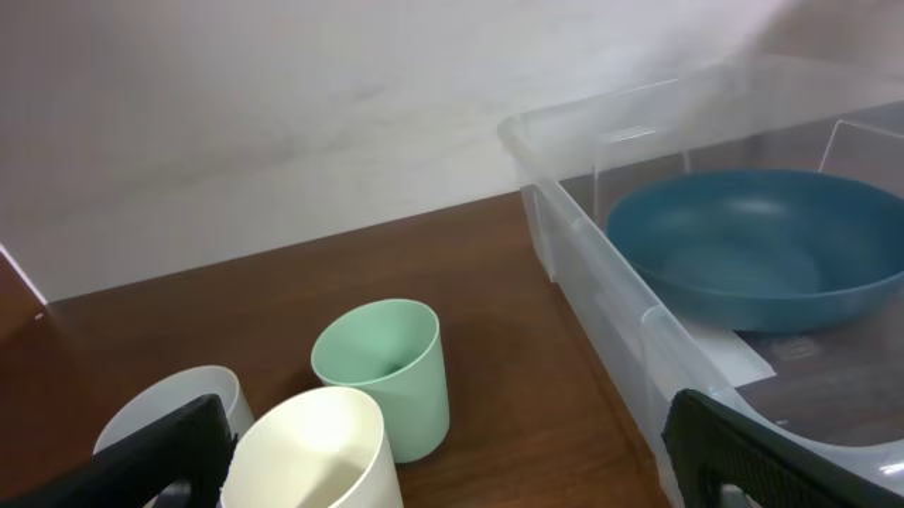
Query: Before grasping, in my camera's picture, do I need to go up or down to point straight at the outer cup at (312, 460)?
Result: Down, toward the outer cup at (312, 460).
Query: What's the distance between the gripper's fingertips and the green cup at (377, 347)? (in m)
Result: roughly 0.232 m
Query: Going 0.046 m along the direction the fingers point: short of the outer cup at (312, 460) still?
Result: Yep.
Query: For alignment with the outer cup at (312, 460), would you move the gripper left or right?
Result: My answer: left.
